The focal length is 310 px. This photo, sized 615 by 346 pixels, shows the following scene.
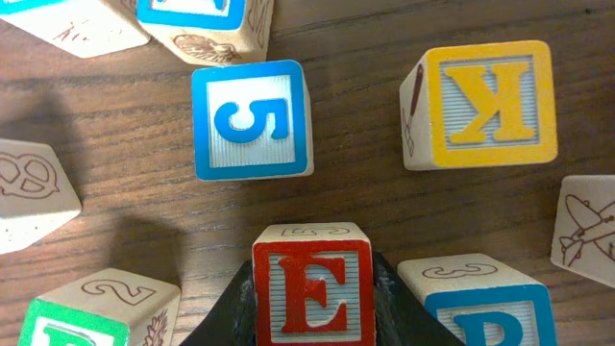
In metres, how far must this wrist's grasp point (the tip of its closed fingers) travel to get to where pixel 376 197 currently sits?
0.038

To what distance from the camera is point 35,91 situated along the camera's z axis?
119mm

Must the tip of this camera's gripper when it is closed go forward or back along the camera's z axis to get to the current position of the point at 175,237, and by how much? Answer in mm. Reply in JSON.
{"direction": "forward", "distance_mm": 18}

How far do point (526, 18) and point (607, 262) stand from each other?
80mm

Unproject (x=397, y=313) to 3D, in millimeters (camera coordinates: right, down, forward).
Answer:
(18, 28, 61)

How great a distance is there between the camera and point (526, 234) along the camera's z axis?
0.103 m

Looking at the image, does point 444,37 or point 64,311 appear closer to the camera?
point 64,311

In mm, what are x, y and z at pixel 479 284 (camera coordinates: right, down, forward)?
(43, 28, 77)

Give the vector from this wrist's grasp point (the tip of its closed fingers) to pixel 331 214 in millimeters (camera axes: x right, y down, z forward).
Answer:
(9, -20, 14)

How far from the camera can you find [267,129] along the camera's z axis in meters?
0.080

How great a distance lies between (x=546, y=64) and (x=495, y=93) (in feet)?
0.046

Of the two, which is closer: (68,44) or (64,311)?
(64,311)

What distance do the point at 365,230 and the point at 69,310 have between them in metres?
0.090

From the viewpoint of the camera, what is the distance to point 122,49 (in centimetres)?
11.6

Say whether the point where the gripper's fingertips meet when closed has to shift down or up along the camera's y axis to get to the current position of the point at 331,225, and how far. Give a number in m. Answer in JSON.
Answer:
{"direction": "up", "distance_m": 0.017}

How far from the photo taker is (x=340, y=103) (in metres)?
0.110

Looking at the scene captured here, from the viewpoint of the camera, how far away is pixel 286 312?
0.076 meters

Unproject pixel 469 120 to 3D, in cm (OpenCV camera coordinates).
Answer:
(4.1, -1.2, 7.6)

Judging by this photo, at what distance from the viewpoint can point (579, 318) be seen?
0.332ft

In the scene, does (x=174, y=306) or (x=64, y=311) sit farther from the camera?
(x=174, y=306)

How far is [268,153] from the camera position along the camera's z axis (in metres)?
0.080

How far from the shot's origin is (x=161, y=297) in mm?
102

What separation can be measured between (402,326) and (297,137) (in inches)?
1.88

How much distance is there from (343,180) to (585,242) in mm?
72

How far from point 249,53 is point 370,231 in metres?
0.071
